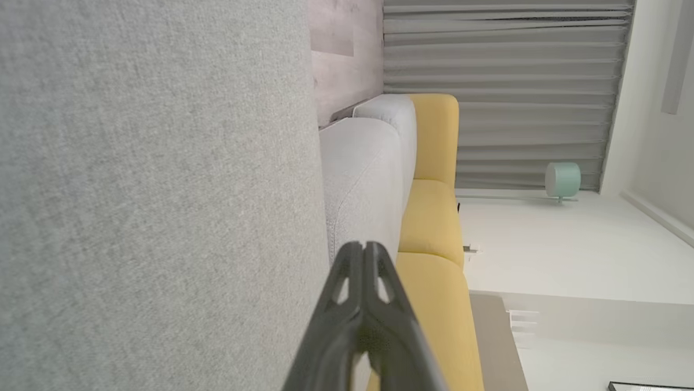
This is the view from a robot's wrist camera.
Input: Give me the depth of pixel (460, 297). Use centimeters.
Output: 145.2 cm.
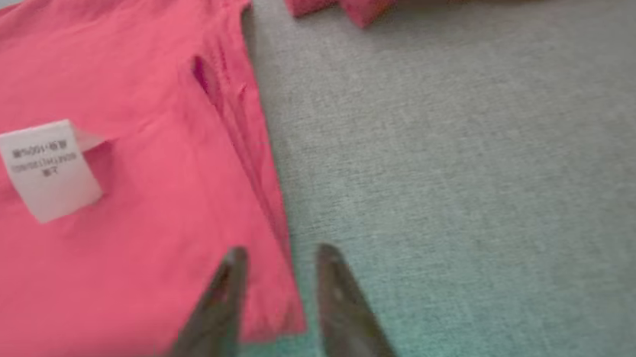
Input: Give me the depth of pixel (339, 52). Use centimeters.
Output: 18.2 cm.
